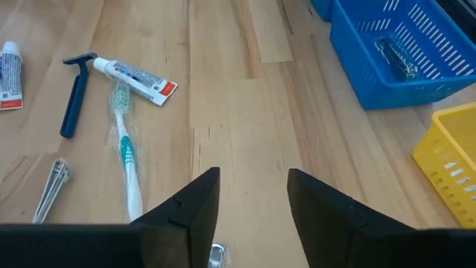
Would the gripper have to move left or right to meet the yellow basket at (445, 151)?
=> The answer is right.
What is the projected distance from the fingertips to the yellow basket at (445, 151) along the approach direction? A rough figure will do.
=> Around 3in forward.
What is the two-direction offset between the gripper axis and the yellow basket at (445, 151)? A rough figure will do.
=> Move the gripper 6in right and 1in down.
